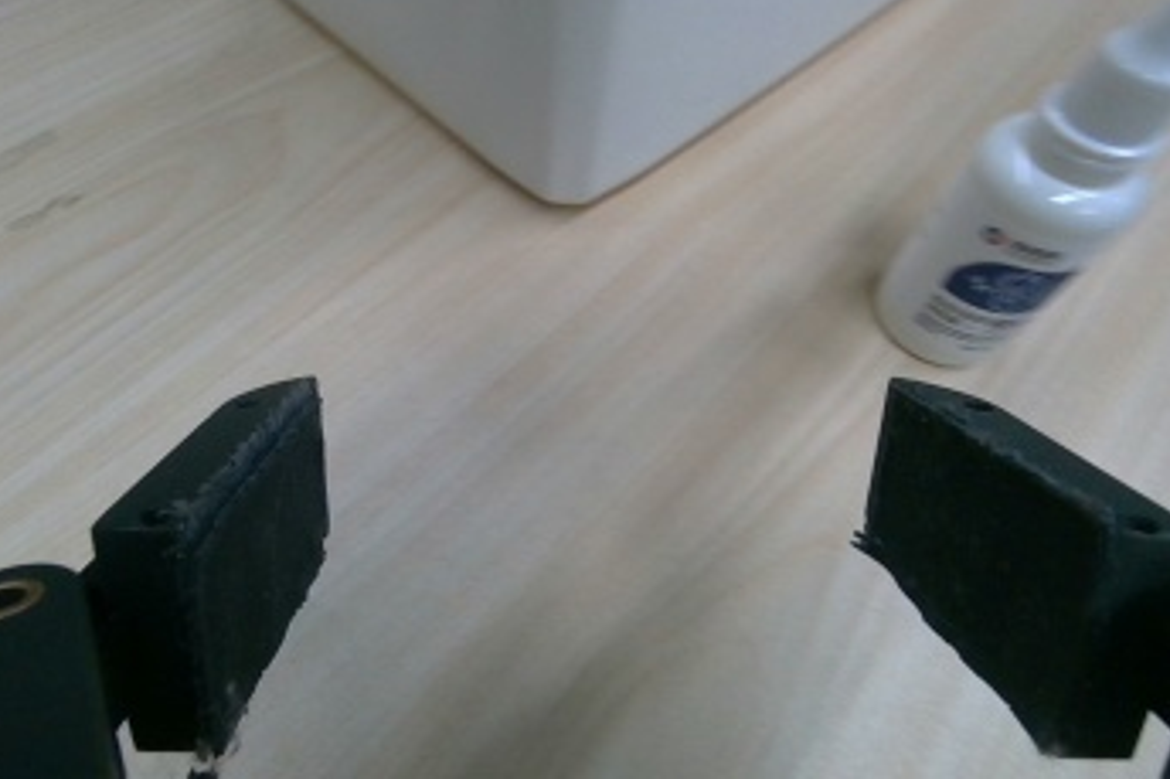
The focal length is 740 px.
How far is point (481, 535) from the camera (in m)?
0.152
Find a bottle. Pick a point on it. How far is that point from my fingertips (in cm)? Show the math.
Where the fingertips would meet: at (597, 420), depth ~ 11.4 cm
Bottle: at (1022, 250), depth ~ 14.0 cm
Ahead = object depth - fingertip depth = 14.0 - 11.4 = 2.6 cm
Right of the fingertips ~ 8.4 cm
Down from the fingertips ~ -3.1 cm
Straight-line distance = sqrt(ahead**2 + right**2 + down**2) = sqrt(2.6**2 + 8.4**2 + (-3.1)**2) = 9.3 cm
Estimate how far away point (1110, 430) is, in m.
0.170
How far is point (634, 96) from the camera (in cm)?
16.3
